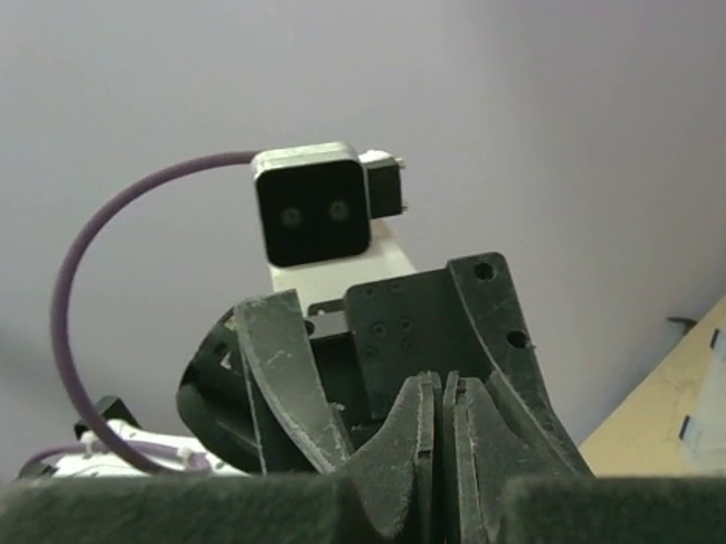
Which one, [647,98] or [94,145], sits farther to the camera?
[647,98]

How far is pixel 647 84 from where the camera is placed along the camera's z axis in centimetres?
77.3

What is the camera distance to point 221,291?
0.751 meters

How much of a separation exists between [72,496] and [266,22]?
0.744 m

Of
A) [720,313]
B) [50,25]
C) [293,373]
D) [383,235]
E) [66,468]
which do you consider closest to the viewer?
[293,373]

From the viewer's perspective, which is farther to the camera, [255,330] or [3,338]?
[3,338]

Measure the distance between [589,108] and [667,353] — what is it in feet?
1.025

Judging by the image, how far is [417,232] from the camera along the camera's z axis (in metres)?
0.767

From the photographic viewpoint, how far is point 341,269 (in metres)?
0.263

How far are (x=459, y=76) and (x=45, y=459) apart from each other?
538 millimetres

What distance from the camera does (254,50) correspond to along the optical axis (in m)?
0.724

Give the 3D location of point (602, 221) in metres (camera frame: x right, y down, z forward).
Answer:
(0.291, -0.061, 0.788)

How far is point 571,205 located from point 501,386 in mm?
631

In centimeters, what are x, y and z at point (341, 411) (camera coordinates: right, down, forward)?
(-0.6, 4.6, 22.8)

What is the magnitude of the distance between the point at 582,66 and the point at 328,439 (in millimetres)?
692

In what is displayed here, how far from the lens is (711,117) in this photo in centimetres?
78.7

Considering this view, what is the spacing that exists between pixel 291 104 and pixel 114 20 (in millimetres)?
189

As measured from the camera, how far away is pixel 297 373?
0.216 metres

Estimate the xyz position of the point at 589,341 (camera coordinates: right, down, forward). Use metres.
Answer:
(0.280, 0.085, 0.805)

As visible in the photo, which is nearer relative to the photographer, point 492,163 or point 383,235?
point 383,235

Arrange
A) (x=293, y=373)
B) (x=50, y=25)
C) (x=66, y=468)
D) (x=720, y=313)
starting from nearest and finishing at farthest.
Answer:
(x=293, y=373) < (x=66, y=468) < (x=50, y=25) < (x=720, y=313)

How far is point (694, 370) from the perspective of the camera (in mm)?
716

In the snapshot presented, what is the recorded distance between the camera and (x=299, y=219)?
0.260 meters
